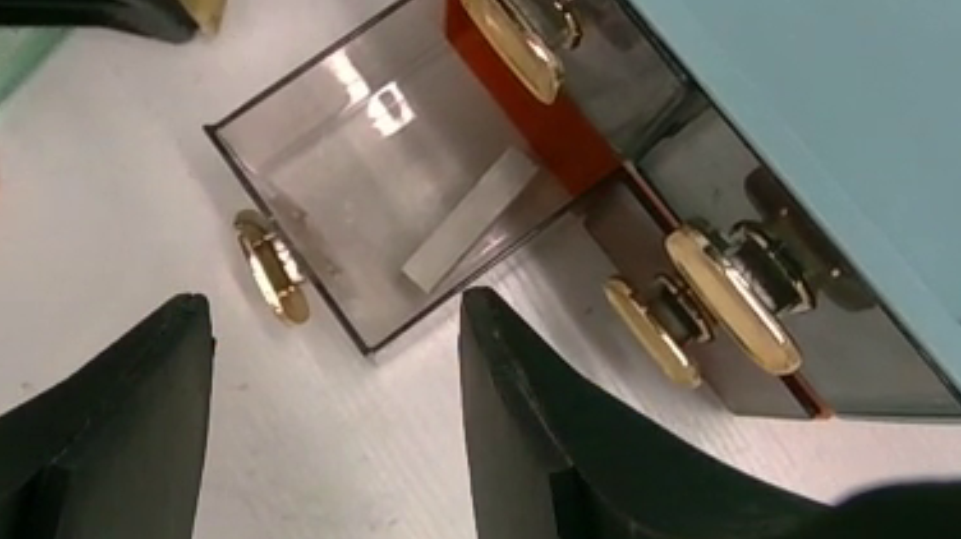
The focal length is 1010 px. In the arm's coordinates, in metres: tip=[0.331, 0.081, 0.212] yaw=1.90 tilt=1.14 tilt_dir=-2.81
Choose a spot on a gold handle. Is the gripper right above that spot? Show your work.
Gold handle: pixel (272, 261)
Where the gripper would land: (363, 395)
Offset right in the picture ~ -0.027 m
Offset up in the picture ~ 0.037 m
Picture right, in the arm's axes = (cos(yaw), sin(yaw)) = (cos(1.90), sin(1.90)) = (-0.323, 0.946)
Picture up, in the arm's axes = (-sin(yaw), cos(yaw)) = (-0.946, -0.323)
Move = offset right * picture right + offset up * picture up = -0.027 * (-0.323, 0.946) + 0.037 * (-0.946, -0.323) = (-0.026, -0.037) m
Target = tip + move = (0.331, 0.081) + (-0.026, -0.037) = (0.305, 0.044) m
Length of the move = sqrt((-0.026)**2 + (-0.037)**2) = 0.045 m
Lined up (within 0.02 m)? 0.045 >= 0.02, so no
